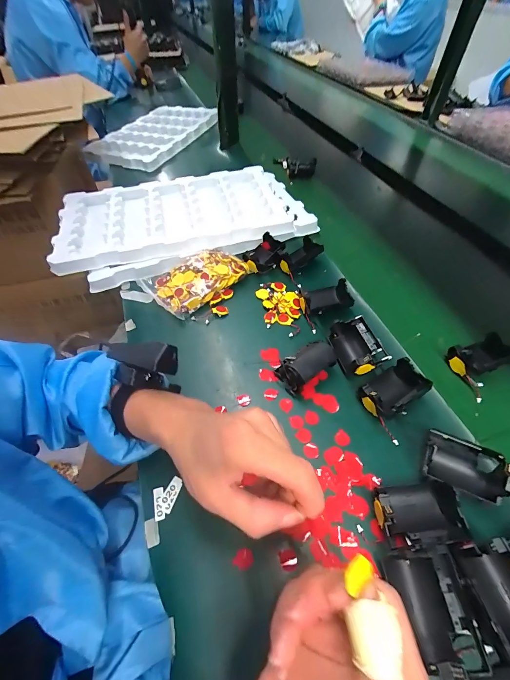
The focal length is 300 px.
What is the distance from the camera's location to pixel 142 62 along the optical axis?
117.4 cm

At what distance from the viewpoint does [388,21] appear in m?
1.30

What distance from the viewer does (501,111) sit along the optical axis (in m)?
0.92

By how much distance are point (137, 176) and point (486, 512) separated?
0.99 m

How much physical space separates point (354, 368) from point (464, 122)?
91.6 centimetres

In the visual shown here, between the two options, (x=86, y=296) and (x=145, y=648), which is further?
(x=86, y=296)

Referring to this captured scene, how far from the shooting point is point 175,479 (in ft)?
1.04

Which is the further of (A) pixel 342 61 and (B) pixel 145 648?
(A) pixel 342 61

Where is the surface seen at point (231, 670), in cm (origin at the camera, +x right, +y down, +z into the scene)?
(-1.8, 25.4, 22.9)

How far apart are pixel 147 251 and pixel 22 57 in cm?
182.1

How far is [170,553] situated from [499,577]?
29.4cm

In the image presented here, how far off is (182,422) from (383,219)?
3.171 feet

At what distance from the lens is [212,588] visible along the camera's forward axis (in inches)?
10.47

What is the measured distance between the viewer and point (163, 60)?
58.22 inches

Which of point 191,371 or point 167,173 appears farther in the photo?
point 167,173

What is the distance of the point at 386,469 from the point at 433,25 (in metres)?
1.84

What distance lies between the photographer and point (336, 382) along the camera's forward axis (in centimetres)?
37.9

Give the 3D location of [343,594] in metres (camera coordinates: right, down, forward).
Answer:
(0.051, 0.145, 0.169)

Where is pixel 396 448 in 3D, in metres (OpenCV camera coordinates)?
(0.156, 0.120, 0.327)

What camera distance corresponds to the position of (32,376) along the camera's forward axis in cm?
31.4

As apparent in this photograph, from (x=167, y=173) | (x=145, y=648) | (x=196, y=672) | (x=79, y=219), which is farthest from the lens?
(x=167, y=173)

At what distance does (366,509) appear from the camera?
294 millimetres

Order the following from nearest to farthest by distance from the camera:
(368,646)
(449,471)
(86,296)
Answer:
(368,646), (449,471), (86,296)
